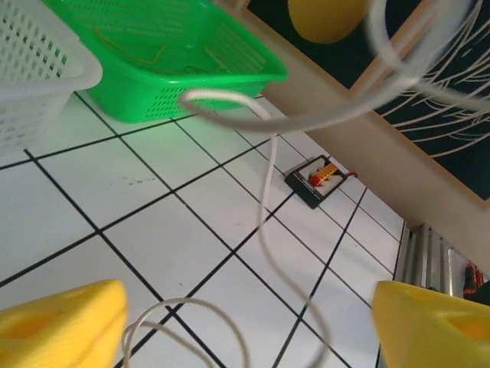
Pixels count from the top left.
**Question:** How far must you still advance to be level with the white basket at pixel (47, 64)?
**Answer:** Around 23.2 centimetres forward.

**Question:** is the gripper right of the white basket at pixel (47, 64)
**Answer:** yes

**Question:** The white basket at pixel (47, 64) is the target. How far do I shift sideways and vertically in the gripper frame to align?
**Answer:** It's 18.7 centimetres left and 4.9 centimetres up in the gripper's frame.

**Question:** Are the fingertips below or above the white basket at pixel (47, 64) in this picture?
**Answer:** The fingertips appear below the white basket at pixel (47, 64) in the picture.

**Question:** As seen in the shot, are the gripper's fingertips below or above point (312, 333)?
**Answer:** In the shot, the gripper's fingertips are above point (312, 333).

